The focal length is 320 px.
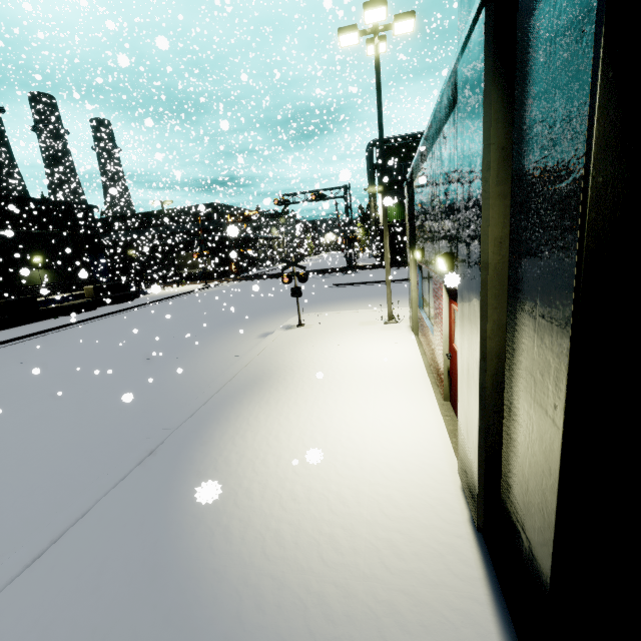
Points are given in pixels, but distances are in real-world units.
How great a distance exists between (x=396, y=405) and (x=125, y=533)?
4675 mm

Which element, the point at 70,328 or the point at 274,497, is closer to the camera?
the point at 274,497

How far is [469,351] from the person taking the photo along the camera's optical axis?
343 cm

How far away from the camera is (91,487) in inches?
202

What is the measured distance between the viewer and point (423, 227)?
27.4ft

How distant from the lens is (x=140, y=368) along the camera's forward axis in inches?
435

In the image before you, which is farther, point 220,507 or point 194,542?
point 220,507

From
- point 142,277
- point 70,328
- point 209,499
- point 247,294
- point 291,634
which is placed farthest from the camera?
point 142,277

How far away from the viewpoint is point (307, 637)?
2.70 meters

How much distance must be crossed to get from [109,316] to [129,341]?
32.7 ft

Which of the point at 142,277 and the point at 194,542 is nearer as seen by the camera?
the point at 194,542

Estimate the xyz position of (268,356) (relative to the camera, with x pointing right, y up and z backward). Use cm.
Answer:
(-163, -112, -1011)

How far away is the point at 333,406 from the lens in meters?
6.55

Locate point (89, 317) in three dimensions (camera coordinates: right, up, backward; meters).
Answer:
(-15.76, 0.17, -21.88)

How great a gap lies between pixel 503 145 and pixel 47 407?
1127 centimetres

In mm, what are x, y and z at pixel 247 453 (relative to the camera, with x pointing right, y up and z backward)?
(-1200, -2193, -5297)

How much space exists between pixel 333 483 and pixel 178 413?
4483mm

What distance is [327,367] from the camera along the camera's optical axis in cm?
870

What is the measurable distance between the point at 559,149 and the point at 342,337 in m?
9.62

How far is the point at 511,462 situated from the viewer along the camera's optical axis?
2967 mm

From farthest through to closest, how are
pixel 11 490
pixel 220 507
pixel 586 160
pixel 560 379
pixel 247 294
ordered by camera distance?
pixel 247 294, pixel 11 490, pixel 220 507, pixel 560 379, pixel 586 160

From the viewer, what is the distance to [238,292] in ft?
97.3

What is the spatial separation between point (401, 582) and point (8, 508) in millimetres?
5931
